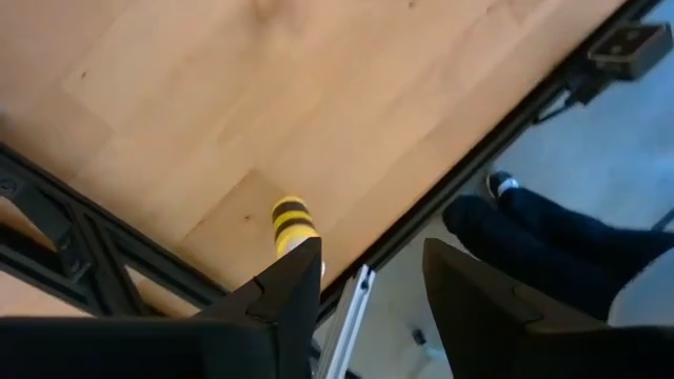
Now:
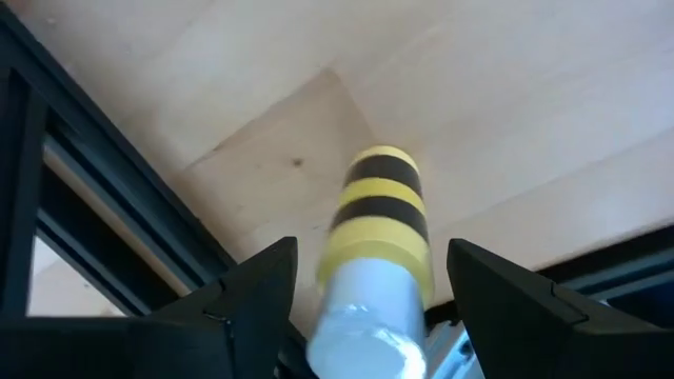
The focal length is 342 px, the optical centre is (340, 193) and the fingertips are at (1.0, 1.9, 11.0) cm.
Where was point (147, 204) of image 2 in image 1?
[166, 266]
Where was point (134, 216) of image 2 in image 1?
[160, 275]
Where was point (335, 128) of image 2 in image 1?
[263, 195]
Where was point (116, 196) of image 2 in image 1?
[148, 266]
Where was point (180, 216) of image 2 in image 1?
[184, 268]
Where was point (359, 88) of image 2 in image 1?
[271, 173]
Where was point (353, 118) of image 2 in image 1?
[270, 188]
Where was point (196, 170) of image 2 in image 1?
[189, 238]
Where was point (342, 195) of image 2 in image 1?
[274, 226]
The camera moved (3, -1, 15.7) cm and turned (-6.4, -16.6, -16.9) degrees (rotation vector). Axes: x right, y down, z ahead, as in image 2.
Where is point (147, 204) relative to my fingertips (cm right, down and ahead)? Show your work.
In image 1: (166, 266)
Lens distortion: small
With the camera's turn undone = (166, 266) rotated by (6.4, 16.6, 16.9) degrees = (271, 188)
Parallax in x = 271 − 147 = 124 px
Pixels from centre = 271 − 340 = -69 px
Depth = (focal length × move right − pixels from centre × move ahead) ÷ parallax = (342 × 3 − (-69) × 15.7) ÷ 124 = (1026 − (-1083.3)) ÷ 124 = 2109.3 ÷ 124 = 17.0 cm
Right of the camera = (x − centre x) × depth ÷ focal length = (147 − 340) × 17.0 ÷ 342 = -9.6 cm
Down from the camera = (y − centre y) × depth ÷ focal length = (204 − 193) × 17.0 ÷ 342 = 0.5 cm
Offset = (right, down, depth) − fingertips = (-9.6, 0.5, 17.0) − (1.0, 1.9, 11.0) = (-10.6, -1.4, 6.0) cm
Between the fingers? no
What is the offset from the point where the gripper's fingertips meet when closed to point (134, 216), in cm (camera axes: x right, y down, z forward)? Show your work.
In image 1: (160, 275)
Lens distortion: small
With the camera's turn undone = (160, 275) rotated by (6.4, 16.6, 16.9) degrees = (264, 194)
Parallax in x = 264 − 134 = 130 px
Pixels from centre = 264 − 340 = -76 px
Depth = (focal length × move right − pixels from centre × move ahead) ÷ parallax = (342 × 3 − (-76) × 15.7) ÷ 130 = (1026 − (-1193.2)) ÷ 130 = 2219.2 ÷ 130 = 17.1 cm
Right of the camera = (x − centre x) × depth ÷ focal length = (134 − 340) × 17.1 ÷ 342 = -10.3 cm
Down from the camera = (y − centre y) × depth ÷ focal length = (216 − 193) × 17.1 ÷ 342 = 1.2 cm
Offset = (right, down, depth) − fingertips = (-10.3, 1.2, 17.1) − (1.0, 1.9, 11.0) = (-11.3, -0.7, 6.1) cm
Between the fingers? no
